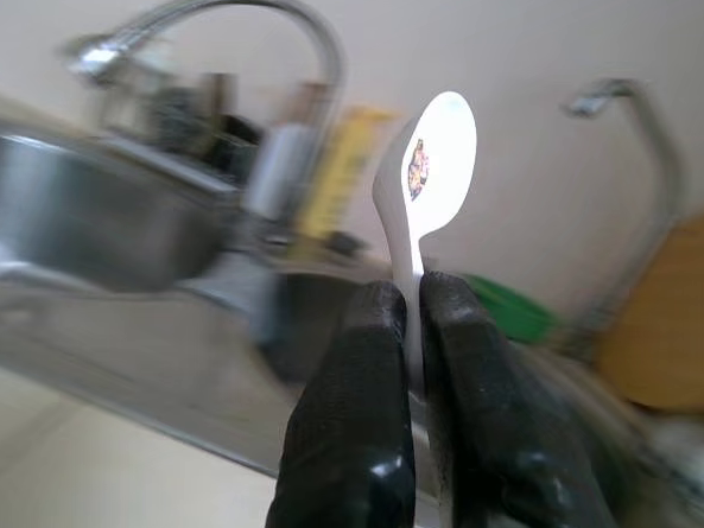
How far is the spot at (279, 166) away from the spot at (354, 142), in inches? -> 4.0
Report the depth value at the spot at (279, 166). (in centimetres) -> 62.0
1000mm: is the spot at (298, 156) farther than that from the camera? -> no
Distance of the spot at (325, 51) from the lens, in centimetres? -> 62.7
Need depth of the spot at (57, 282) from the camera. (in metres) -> 0.594
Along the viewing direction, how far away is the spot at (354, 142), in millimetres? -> 621
